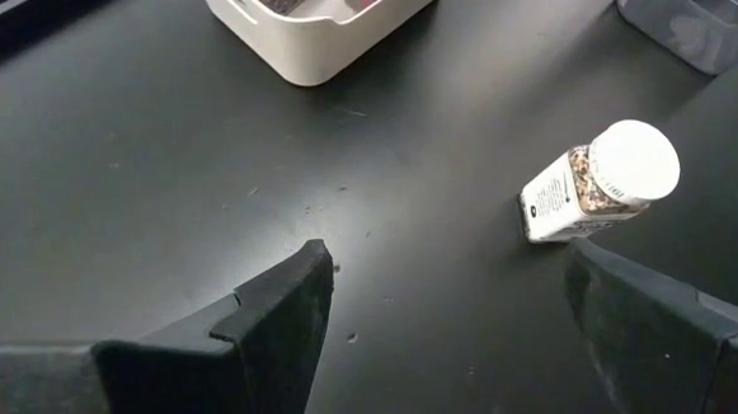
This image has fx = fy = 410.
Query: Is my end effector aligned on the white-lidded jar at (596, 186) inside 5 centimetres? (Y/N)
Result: N.
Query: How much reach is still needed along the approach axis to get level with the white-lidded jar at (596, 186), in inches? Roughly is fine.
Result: 4
